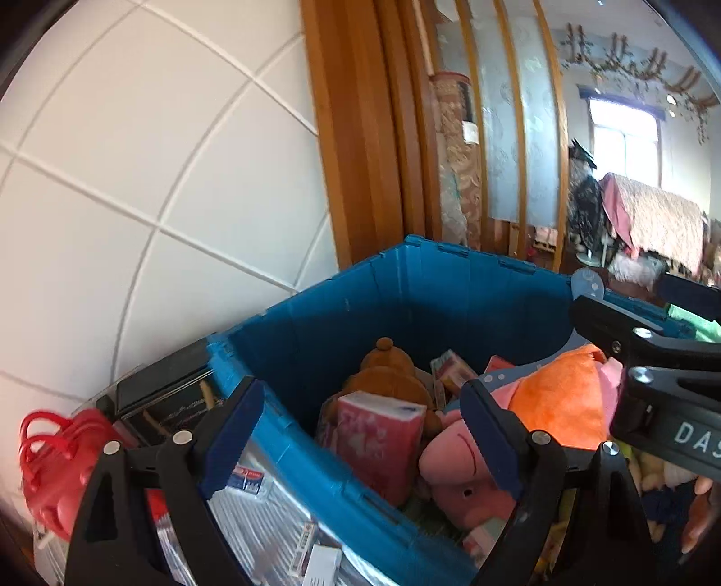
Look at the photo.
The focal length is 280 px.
(1) Tell me the distance from the camera to the brown teddy bear near (388, 370). Use centimetres. Round it. Digits only.
Solution: 36
(2) What is the depth value of the spot at (192, 204), in centimetres? Round it. Digits only.
Solution: 49
(3) Does the spot at (569, 406) appear closer to the camera than the spot at (354, 352) in this picture? Return a boolean.
Solution: true
(4) Depth estimate for the spot at (190, 294), please. Use centimetres. Round it. Digits only.
Solution: 54
(5) How far away from the viewer does the spot at (303, 280) sit, in centimetres? Round it. Digits only.
Solution: 78
